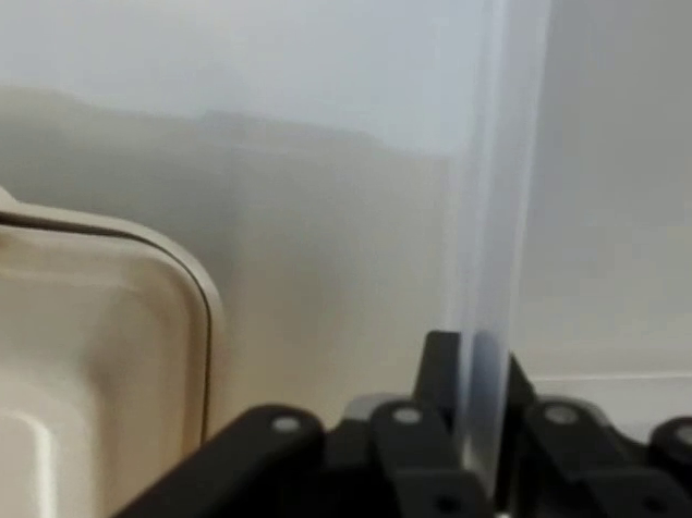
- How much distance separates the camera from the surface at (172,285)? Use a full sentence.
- From the lens, the surface at (172,285) is about 20.5 cm away.
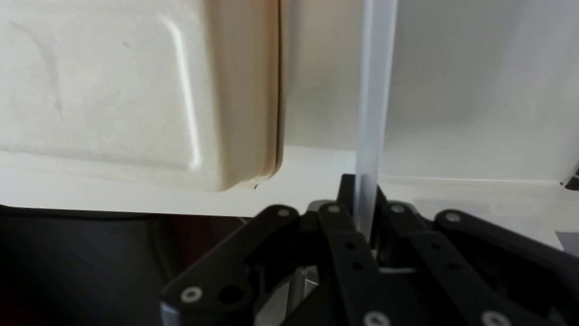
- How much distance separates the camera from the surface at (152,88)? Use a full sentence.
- From the lens, the surface at (152,88) is about 15.0 cm away.
